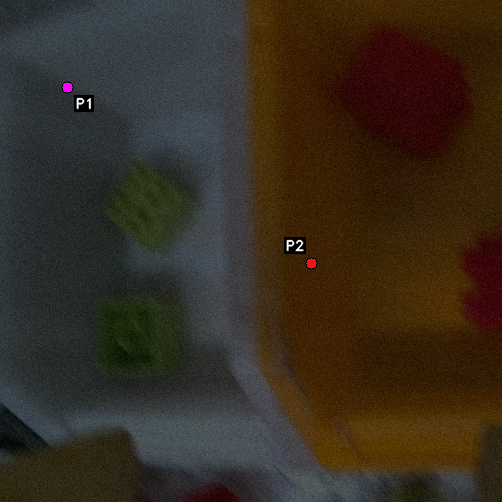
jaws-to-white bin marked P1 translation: Left: 11 cm / up: 4 cm / forward: 18 cm
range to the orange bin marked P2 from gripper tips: 9 cm
